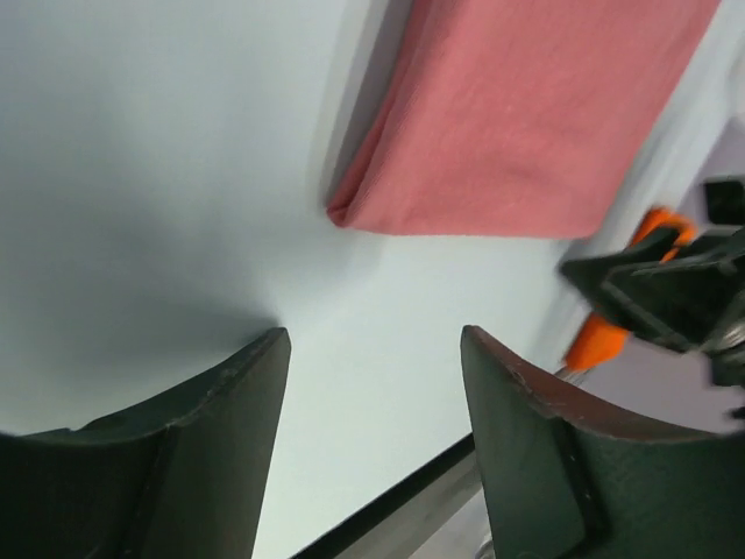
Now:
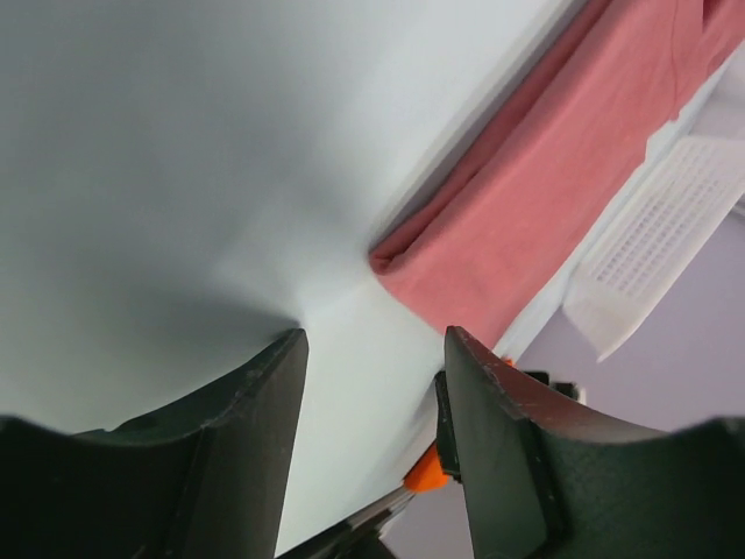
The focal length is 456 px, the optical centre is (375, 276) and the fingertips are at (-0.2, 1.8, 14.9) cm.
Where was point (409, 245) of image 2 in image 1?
[358, 186]
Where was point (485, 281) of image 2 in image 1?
[533, 161]
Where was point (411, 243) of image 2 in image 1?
[360, 184]
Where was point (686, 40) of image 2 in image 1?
out of view
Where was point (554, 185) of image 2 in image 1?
[589, 5]
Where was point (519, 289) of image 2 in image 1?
[606, 145]
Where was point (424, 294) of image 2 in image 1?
[428, 216]
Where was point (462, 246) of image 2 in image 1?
[463, 143]
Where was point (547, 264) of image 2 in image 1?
[648, 95]
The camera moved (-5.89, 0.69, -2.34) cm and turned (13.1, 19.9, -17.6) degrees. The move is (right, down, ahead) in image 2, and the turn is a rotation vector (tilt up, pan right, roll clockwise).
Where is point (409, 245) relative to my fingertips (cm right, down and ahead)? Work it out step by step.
In image 1: (358, 186)
Lens distortion: small
Without the rotation = (358, 186) rotated by (-13.1, -19.9, 17.6) degrees = (209, 262)
Shift in x = 209 - 409 = -200 px
Pixels from centre = 209 - 375 = -166 px
Depth = (focal length * move right - pixels from centre * move ahead) / shift = (456 * (-5.89) - (-166) * (-2.34)) / (-200) = (-2685.84 - 388.44) / (-200) = -3074.28 / (-200) = 15.4 cm
Right of the camera = (x - centre x) * depth / focal length = (409 - 375) * 15.4 / 456 = 1.1 cm
Down from the camera = (y - centre y) * depth / focal length = (245 - 276) * 15.4 / 456 = -1.0 cm
Offset = (right, down, depth) - fingertips = (1.1, -1.0, 15.4) - (-0.2, 1.8, 14.9) = (1.3, -2.8, 0.5) cm
Would closing now pinch that exact spot? no
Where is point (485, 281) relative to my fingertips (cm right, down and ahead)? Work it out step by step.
In image 1: (533, 161)
Lens distortion: small
Without the rotation = (533, 161) rotated by (-13.1, -19.9, 17.6) degrees = (378, 296)
Shift in x = 378 - 485 = -107 px
Pixels from centre = 378 - 375 = 3 px
Depth = (focal length * move right - pixels from centre * move ahead) / shift = (456 * (-5.89) - 3 * (-2.34)) / (-107) = (-2685.84 - (-7.02)) / (-107) = -2678.82 / (-107) = 25.0 cm
Right of the camera = (x - centre x) * depth / focal length = (485 - 375) * 25.0 / 456 = 6.0 cm
Down from the camera = (y - centre y) * depth / focal length = (281 - 276) * 25.0 / 456 = 0.3 cm
Offset = (right, down, depth) - fingertips = (6.0, 0.3, 25.0) - (-0.2, 1.8, 14.9) = (6.2, -1.5, 10.1) cm
Would closing now pinch that exact spot? no
